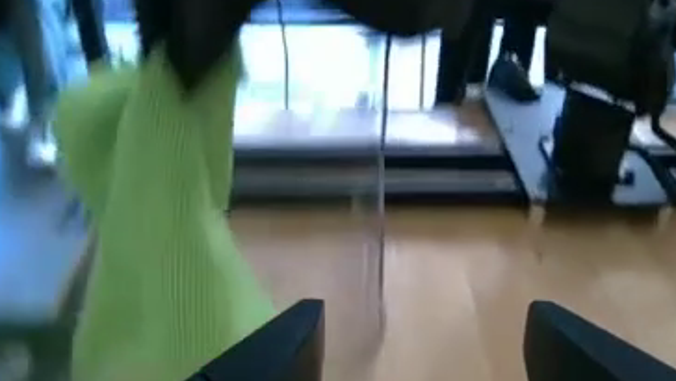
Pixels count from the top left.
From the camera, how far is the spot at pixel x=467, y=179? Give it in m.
The spot at pixel x=467, y=179 sits about 0.486 meters away.
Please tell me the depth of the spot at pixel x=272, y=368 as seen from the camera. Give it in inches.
2.9 inches from the camera.
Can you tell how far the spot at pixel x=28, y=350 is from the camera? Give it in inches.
It's roughly 13.0 inches from the lens.
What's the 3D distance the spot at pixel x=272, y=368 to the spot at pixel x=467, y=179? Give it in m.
Straight line: 0.427 meters.
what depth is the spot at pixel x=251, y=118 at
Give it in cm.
It's roughly 55.2 centimeters from the lens.
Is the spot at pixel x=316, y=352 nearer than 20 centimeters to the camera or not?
yes
